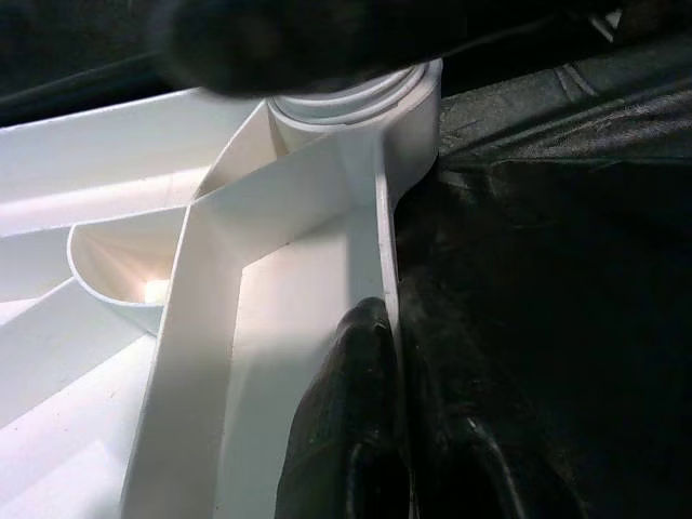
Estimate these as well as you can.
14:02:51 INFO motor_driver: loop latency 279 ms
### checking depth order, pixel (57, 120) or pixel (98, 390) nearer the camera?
pixel (98, 390)

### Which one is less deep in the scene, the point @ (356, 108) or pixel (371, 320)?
pixel (371, 320)

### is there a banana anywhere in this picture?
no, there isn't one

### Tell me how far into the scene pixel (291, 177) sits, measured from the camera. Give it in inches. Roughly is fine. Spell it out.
six inches

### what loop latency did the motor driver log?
279 ms

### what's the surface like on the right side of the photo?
it's a dark, black surface that looks a bit wrinkled and shiny near the top.

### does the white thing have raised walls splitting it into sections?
yes, it does

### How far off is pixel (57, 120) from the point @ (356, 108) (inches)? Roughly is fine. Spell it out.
six inches

